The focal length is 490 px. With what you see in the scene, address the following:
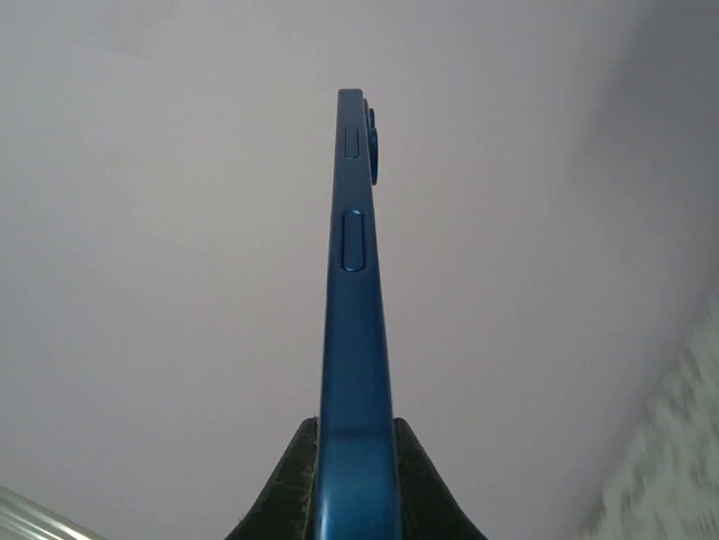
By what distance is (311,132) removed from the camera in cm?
53.5

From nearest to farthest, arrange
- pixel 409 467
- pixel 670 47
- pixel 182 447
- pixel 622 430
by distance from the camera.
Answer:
pixel 409 467 → pixel 670 47 → pixel 622 430 → pixel 182 447

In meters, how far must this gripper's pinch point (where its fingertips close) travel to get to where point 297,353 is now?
0.484

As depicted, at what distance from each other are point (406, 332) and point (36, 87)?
1.710ft

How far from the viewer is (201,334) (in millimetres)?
576

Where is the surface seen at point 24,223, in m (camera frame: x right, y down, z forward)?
(-0.412, -0.057, 0.580)

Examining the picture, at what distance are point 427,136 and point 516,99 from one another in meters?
0.099

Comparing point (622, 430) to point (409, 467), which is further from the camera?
point (622, 430)

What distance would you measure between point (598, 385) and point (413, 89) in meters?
0.382

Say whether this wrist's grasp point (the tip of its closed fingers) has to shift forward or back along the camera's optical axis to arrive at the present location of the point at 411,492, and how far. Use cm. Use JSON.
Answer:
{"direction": "back", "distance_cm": 3.2}

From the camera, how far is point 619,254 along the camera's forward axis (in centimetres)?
52.4

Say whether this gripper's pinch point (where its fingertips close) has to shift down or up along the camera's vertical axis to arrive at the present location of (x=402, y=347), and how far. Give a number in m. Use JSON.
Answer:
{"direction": "down", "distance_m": 0.054}

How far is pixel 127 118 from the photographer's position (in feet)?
1.813

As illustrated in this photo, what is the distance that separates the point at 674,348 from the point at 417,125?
36.8cm

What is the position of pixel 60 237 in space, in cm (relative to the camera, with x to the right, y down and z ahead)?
(-36.5, -3.9, 57.8)

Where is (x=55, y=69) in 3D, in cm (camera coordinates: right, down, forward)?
(-35.7, -23.5, 55.4)

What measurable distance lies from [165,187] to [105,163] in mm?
80

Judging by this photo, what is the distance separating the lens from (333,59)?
20.59 inches

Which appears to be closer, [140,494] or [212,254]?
[212,254]

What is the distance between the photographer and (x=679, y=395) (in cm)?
49.8

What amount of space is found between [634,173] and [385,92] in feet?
0.899

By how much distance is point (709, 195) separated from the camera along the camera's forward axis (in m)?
0.508

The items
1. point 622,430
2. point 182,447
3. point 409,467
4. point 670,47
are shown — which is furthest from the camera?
point 182,447

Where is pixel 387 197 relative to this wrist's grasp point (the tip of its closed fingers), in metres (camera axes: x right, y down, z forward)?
(0.031, -0.114, 0.442)

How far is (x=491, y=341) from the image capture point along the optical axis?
1.803 ft

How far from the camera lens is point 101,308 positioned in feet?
1.916
